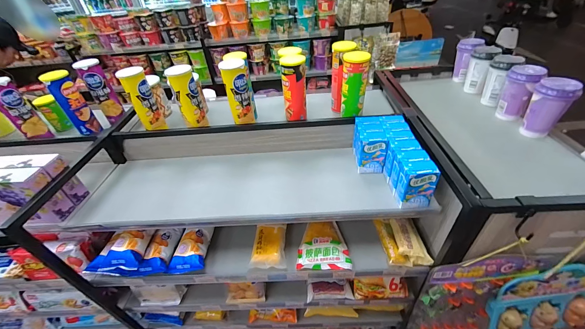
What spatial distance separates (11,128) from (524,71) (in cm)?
159.4

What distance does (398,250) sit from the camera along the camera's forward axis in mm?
652

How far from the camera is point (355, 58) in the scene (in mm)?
662

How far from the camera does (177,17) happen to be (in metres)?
1.681

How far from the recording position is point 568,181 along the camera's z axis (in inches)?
24.42

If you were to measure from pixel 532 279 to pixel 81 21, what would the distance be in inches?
97.58

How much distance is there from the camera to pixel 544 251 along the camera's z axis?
0.536 meters

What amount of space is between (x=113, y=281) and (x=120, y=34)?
5.661ft

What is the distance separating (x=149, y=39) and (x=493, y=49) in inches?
75.83

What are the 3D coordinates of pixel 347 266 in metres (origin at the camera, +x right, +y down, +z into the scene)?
(0.142, 0.266, 0.662)

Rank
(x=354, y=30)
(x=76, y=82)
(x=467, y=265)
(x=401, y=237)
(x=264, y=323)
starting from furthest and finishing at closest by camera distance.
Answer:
(x=354, y=30)
(x=264, y=323)
(x=76, y=82)
(x=401, y=237)
(x=467, y=265)

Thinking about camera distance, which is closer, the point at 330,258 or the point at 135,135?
the point at 330,258

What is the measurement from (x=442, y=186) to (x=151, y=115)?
0.824m

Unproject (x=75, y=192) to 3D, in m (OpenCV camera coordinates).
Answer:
(-0.565, 0.073, 0.666)

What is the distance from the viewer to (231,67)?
0.687 metres

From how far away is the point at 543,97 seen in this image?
60.9 centimetres

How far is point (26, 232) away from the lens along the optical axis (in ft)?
2.011

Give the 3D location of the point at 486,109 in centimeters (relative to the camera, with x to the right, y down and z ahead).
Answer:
(61.6, -17.5, 80.9)

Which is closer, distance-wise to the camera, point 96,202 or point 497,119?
point 96,202

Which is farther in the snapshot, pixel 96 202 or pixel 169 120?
pixel 169 120

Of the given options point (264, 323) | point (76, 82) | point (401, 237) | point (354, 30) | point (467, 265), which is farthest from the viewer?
point (354, 30)

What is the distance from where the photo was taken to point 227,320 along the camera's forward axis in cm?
91.3

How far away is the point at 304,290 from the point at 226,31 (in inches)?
65.98
